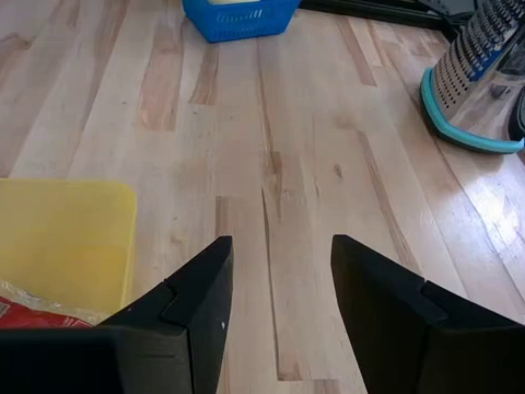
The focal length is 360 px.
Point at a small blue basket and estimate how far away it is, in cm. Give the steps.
Location: (228, 22)
Opposite edges: (193, 21), (289, 21)
Apparent span = 289 - 193 = 96 px
Physical span ≈ 13.6 cm
Depth = focal length · physical span / apparent span = 360 · 13.6 / 96 = 51.0 cm
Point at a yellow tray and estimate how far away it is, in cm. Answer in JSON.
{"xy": [43, 230], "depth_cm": 26.0}
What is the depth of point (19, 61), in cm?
39.5
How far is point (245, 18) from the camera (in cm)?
47.3
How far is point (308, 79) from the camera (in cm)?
47.2
